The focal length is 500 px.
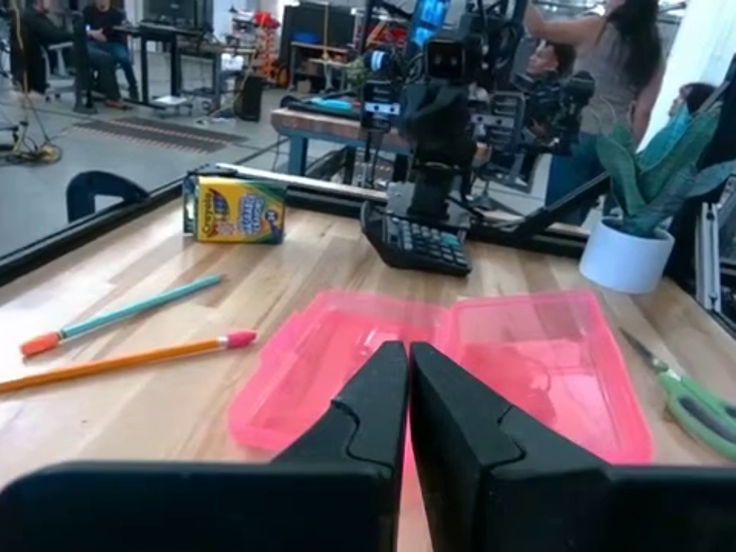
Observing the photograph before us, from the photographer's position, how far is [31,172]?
3358 millimetres

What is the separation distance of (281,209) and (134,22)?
4608 millimetres

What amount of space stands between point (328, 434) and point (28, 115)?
4.990 m

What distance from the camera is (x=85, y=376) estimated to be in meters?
0.337

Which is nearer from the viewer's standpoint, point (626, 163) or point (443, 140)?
point (626, 163)

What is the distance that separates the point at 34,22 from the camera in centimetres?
385.6

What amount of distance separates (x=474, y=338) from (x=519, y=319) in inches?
1.82

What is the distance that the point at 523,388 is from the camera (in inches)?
15.29

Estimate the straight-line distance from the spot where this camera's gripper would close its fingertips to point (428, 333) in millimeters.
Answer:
349

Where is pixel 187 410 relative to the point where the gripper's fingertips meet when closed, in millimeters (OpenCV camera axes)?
(-127, 67, 212)

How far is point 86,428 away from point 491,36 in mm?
553

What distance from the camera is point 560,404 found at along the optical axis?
373 mm

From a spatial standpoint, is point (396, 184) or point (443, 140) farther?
point (396, 184)

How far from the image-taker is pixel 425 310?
0.493 meters

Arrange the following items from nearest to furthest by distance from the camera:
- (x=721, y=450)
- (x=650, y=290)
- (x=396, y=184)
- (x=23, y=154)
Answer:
1. (x=721, y=450)
2. (x=650, y=290)
3. (x=396, y=184)
4. (x=23, y=154)

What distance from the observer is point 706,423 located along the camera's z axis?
38.4cm

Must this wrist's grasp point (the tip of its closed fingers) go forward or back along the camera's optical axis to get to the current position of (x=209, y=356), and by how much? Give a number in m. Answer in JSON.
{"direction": "forward", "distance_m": 0.268}

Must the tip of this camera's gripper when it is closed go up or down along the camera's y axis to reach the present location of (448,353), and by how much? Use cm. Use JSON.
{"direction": "down", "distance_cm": 4.6}

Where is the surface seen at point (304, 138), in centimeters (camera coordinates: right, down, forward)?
(-21.1, -45.6, 165.5)

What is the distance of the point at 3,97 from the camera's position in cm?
403.5

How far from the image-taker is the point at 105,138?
156.99 inches

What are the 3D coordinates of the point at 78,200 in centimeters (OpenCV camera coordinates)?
(-36.3, -9.5, 62.2)

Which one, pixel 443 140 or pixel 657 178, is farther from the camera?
pixel 443 140

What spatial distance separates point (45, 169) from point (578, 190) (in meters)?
3.781

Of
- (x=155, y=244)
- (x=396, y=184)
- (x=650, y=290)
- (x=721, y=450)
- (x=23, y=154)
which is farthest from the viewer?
(x=23, y=154)

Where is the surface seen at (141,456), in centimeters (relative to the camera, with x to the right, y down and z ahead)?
(-13.0, 10.3, 28.2)

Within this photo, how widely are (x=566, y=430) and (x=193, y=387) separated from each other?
26.1cm
